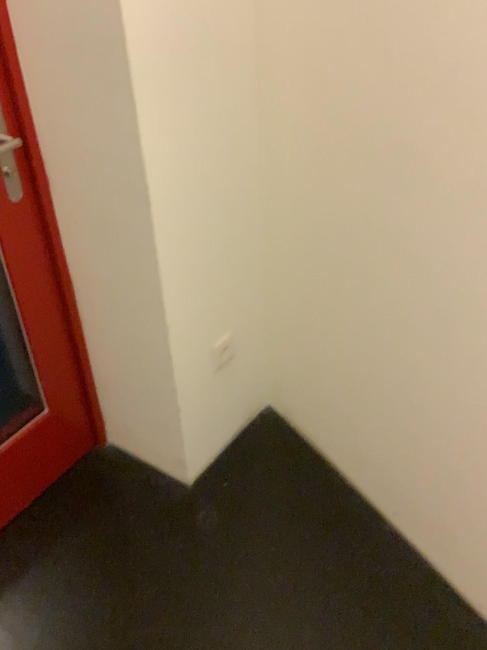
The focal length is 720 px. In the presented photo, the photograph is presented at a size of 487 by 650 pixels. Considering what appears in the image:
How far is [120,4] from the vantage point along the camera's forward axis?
4.00 ft

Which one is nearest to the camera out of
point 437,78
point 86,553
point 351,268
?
point 437,78

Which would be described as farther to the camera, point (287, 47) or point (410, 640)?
point (410, 640)

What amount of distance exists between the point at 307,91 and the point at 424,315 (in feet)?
1.71

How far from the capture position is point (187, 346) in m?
1.77

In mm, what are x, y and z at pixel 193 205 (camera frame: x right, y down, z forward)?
(-111, -268, 1598)

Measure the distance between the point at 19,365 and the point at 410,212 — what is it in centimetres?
109

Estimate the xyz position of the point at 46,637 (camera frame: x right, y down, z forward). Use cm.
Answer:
(-45, 72, 167)

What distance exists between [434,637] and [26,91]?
149 centimetres

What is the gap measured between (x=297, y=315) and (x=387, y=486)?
0.49 metres

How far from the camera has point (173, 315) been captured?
169cm

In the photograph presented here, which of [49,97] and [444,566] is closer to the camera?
[49,97]

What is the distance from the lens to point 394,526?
6.11 feet

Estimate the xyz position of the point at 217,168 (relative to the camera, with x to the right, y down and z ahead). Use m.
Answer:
(-0.06, -0.36, 1.62)

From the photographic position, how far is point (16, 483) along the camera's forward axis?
6.30 ft

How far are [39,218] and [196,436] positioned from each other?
713mm

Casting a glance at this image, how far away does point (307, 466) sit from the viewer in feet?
6.71

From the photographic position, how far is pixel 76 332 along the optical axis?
1.90m

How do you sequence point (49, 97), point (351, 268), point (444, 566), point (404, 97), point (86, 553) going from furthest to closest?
1. point (86, 553)
2. point (444, 566)
3. point (351, 268)
4. point (49, 97)
5. point (404, 97)

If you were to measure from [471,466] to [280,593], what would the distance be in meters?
0.57

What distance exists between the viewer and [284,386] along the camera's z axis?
2.13 metres

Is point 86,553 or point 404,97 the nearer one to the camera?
point 404,97

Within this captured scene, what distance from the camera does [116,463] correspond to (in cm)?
207
